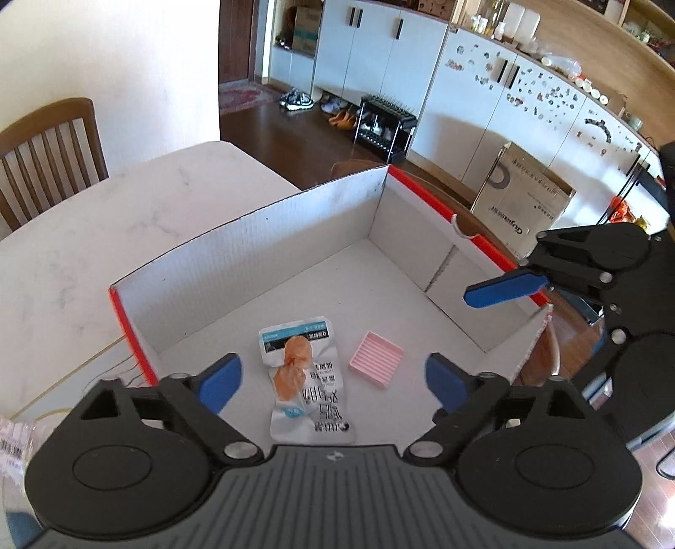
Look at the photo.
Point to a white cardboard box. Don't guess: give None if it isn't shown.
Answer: 320,219
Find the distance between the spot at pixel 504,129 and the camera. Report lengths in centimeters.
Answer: ~135.7cm
